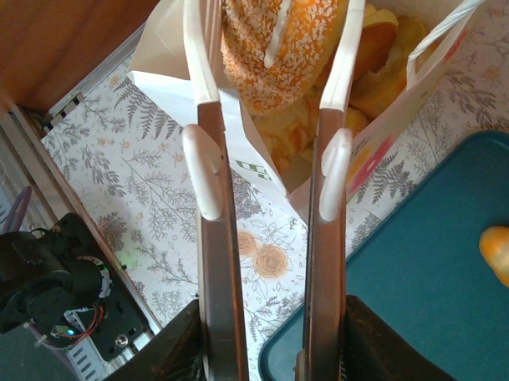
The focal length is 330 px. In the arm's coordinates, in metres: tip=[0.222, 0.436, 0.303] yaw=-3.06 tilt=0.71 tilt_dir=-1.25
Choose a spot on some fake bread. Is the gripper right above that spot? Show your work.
Fake bread: pixel (278, 67)
Where the gripper would land: (273, 312)
Gap right in the image: about 0.000 m
Gap up in the image: about 0.097 m
Image right, in the arm's axes = (cos(yaw), sin(yaw)) = (cos(-3.06), sin(-3.06)) = (-0.997, -0.082)
Image up, in the arm's axes = (-sin(yaw), cos(yaw)) = (0.082, -0.997)
Move = gap right * image right + gap up * image up = 0.000 * (-0.997, -0.082) + 0.097 * (0.082, -0.997) = (0.008, -0.097) m
Goal = tip + move = (0.222, 0.436) + (0.008, -0.097) = (0.230, 0.339) m
Distance to move = sqrt(0.008^2 + (-0.097)^2) = 0.097 m
Lined up (within 0.02 m)? 0.097 >= 0.02, so no
